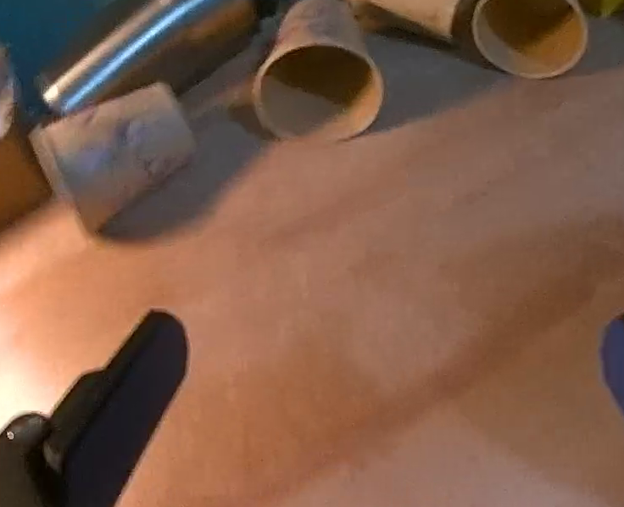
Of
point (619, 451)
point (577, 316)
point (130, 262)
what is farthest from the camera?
point (130, 262)

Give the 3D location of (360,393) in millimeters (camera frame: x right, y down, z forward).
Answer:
(20, 63, 227)

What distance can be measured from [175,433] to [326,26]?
233 millimetres

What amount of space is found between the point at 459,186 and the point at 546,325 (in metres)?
0.093

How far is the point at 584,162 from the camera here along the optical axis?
0.877ft

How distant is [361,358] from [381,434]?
0.123 feet

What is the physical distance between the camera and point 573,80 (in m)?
0.304

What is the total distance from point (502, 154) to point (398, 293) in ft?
0.351

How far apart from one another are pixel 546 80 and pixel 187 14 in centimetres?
24.6

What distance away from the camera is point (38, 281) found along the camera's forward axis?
0.293m

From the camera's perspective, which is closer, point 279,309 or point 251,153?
point 279,309

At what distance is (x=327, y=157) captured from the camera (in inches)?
12.00

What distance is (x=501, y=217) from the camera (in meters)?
0.261

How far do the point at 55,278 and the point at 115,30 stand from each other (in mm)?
163

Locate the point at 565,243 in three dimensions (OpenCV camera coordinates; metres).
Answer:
(0.129, -0.002, 0.244)

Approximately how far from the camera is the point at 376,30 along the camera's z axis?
366 millimetres

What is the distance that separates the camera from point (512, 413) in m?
0.208

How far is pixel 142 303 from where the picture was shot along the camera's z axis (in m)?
0.273

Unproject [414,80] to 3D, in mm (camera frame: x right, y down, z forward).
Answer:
(67, -114, 328)

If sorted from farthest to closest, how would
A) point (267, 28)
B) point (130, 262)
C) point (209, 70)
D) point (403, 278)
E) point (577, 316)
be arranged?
point (267, 28) → point (209, 70) → point (130, 262) → point (403, 278) → point (577, 316)

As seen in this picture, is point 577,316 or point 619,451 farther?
point 577,316

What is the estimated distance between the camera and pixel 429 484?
20.0 cm

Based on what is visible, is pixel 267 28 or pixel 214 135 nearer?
pixel 214 135
